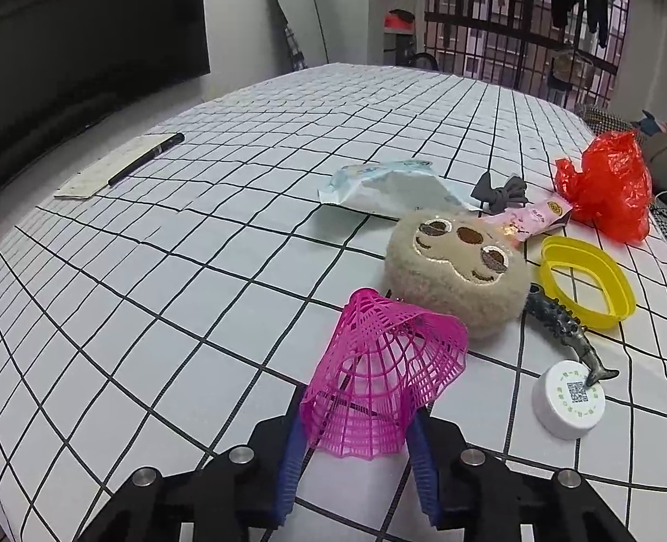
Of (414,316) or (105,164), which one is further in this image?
(105,164)

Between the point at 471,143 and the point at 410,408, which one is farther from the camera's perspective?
the point at 471,143

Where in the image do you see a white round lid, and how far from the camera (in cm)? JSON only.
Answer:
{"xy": [569, 398], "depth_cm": 11.3}

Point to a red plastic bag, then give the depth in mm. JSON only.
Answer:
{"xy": [606, 188], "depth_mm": 202}

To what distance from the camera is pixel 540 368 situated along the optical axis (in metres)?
0.139

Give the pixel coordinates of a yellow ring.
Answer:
(587, 285)

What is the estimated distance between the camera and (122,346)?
160 millimetres

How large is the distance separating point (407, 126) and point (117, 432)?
0.441 meters

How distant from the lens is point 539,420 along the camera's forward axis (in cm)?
11.8

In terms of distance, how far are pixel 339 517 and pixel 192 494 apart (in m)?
0.063

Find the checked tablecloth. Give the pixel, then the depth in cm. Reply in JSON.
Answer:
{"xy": [170, 285], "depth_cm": 19.4}

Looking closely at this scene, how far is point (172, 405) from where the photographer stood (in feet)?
0.437

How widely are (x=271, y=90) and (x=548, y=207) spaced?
0.623m

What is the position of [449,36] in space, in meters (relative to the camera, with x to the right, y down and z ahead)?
(1.233, -2.754, 2.902)

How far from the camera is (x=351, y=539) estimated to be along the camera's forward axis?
9.0 cm

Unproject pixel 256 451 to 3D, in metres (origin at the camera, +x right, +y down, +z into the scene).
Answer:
(-0.022, 0.048, 0.078)

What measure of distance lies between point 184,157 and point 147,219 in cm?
14.3

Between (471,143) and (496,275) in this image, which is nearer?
(496,275)

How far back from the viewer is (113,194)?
0.316 m

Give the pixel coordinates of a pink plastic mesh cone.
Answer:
(384, 360)

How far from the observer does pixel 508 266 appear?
0.455ft

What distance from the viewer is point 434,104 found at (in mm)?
523
